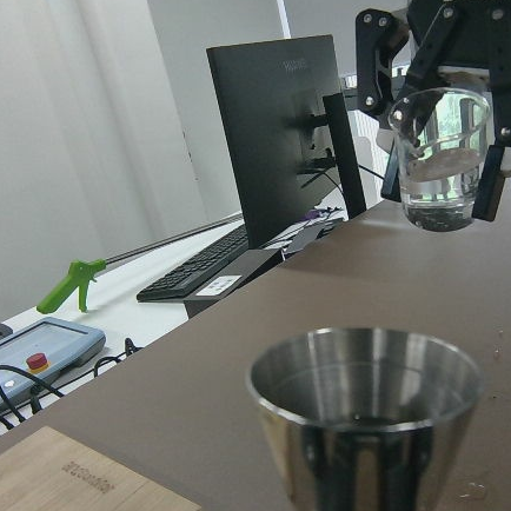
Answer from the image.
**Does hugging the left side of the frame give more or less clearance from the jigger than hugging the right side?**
more

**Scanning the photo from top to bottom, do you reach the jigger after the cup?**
yes

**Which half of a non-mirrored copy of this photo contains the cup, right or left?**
right

